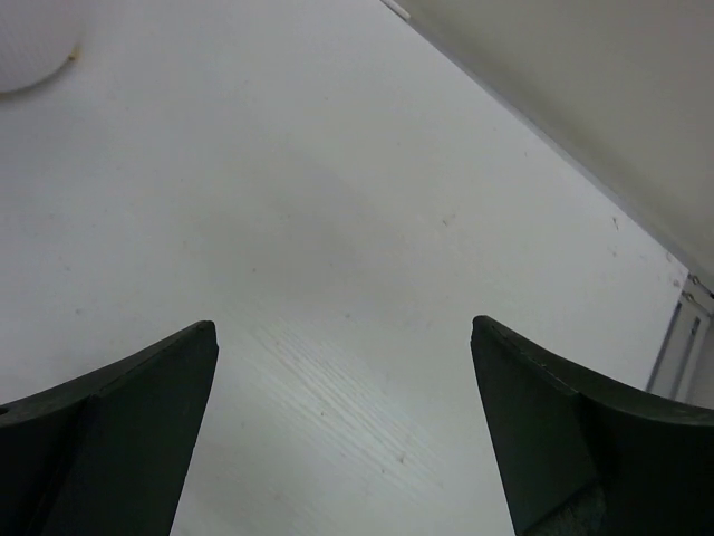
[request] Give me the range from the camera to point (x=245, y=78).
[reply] 42.3 centimetres
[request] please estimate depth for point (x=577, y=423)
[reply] 7.7 centimetres
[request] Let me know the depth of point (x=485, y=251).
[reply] 43.9 centimetres
